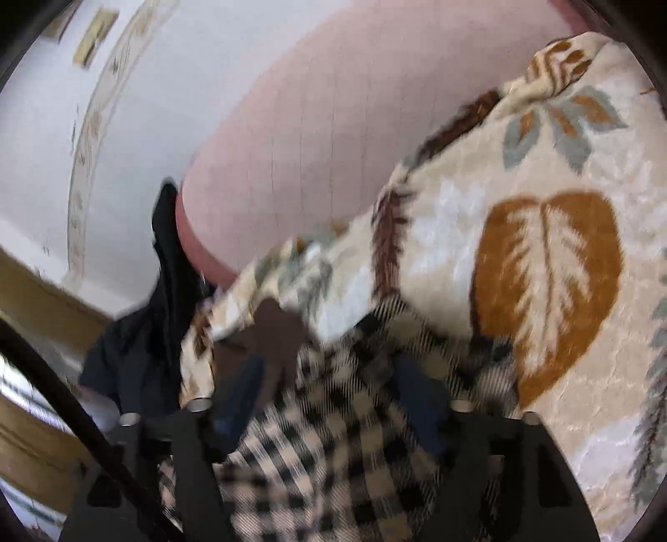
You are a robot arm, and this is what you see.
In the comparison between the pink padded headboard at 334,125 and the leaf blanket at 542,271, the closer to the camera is the leaf blanket.
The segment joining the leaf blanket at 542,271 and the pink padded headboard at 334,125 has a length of 0.247 metres.
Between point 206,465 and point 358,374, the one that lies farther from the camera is point 358,374.
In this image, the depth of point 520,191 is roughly 0.151 metres.
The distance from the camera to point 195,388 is 0.386 metres.
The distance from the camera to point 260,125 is 0.263 metres.
